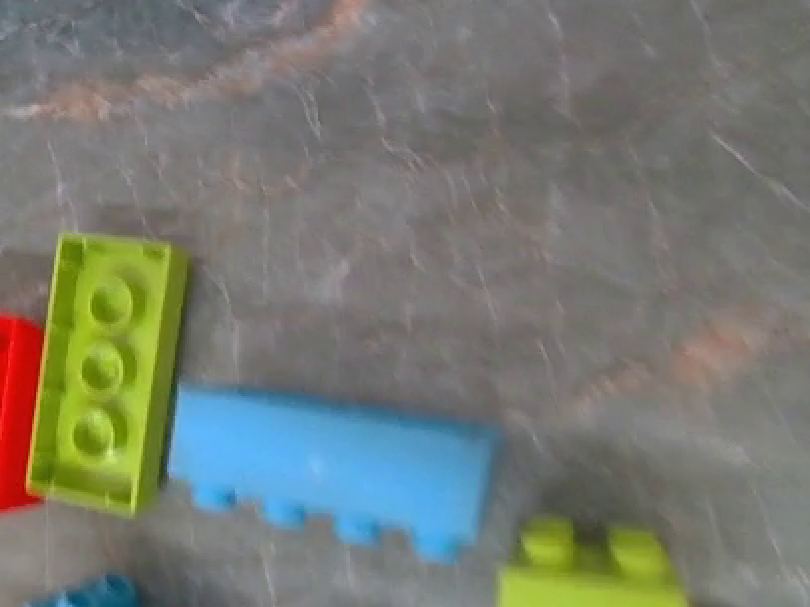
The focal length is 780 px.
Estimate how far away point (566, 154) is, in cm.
16.7
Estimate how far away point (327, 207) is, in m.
0.183
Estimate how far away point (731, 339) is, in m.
0.157
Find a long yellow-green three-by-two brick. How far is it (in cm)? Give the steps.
Pixel: (116, 295)
Endpoints: (89, 505), (124, 239)
Span in the image = sqrt((124 - 89)**2 + (505 - 239)**2) = 268 px
Actual span ~ 6.4 cm
Distance from the camera = focal length * actual span / span in the image = 780 * 6.4 / 268 = 18.6 cm
